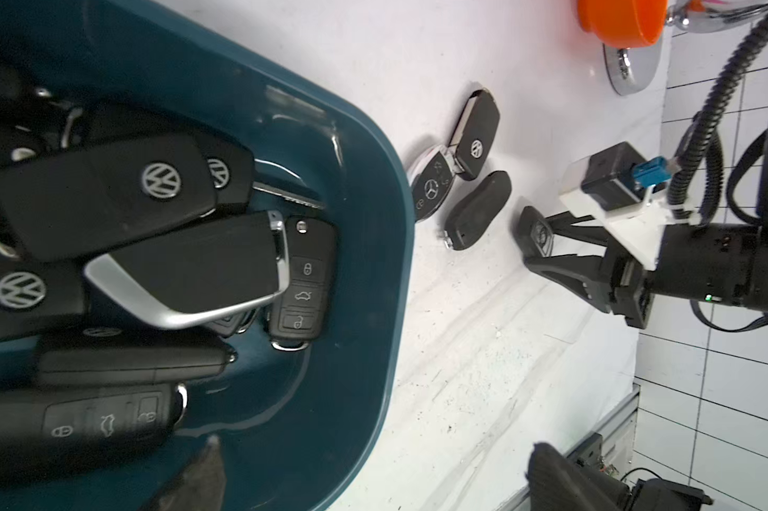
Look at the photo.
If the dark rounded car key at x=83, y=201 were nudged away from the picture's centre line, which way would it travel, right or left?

Left

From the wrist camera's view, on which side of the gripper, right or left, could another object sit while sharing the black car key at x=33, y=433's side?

Left

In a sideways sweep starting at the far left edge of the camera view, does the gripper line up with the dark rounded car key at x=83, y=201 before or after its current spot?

Before

